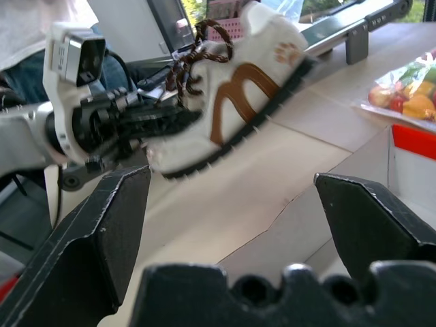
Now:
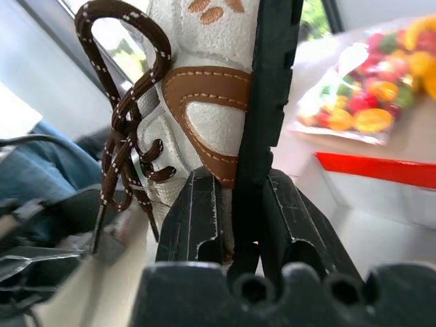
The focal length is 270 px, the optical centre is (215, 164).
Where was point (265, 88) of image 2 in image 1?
moved
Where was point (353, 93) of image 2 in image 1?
out of view
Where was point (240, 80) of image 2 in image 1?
moved
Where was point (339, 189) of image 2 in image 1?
[399, 170]
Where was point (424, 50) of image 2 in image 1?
out of view
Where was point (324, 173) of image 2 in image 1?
[391, 148]
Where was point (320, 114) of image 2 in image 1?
[395, 97]
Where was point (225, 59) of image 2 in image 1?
moved
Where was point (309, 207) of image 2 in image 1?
on the gripper
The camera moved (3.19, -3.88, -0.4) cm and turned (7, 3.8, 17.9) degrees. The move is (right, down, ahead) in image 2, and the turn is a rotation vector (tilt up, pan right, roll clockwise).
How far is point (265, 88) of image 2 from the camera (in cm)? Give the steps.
In image 1: it moved, so can't triangulate
Depth: about 6.9 cm
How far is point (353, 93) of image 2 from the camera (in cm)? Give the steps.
In image 1: out of view, so can't triangulate
Depth: about 34.2 cm
